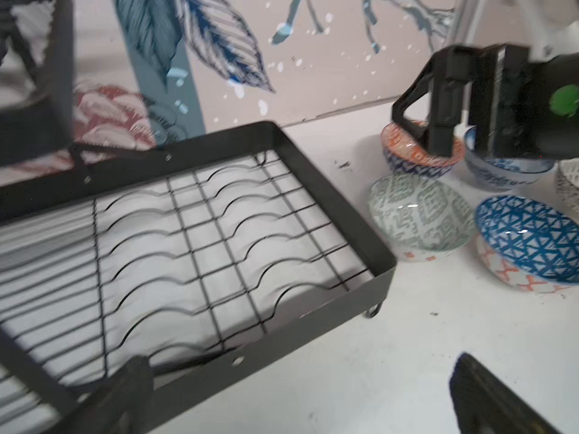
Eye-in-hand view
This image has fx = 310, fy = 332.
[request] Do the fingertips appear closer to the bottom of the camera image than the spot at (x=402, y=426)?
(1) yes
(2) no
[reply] 2
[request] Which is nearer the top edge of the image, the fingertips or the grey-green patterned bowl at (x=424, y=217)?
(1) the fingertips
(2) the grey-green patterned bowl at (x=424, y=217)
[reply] 2
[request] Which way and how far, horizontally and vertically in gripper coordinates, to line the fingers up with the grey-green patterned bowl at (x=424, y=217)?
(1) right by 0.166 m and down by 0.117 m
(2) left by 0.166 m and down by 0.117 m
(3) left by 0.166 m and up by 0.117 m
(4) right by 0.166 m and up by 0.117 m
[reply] 1
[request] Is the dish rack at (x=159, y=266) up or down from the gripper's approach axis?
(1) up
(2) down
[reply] 2
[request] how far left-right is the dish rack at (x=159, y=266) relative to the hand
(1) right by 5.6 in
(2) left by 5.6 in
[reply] 2
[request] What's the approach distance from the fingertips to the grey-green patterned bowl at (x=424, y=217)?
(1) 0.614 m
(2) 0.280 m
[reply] 2
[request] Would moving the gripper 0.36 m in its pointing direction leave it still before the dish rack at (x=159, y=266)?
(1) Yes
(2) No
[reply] 2
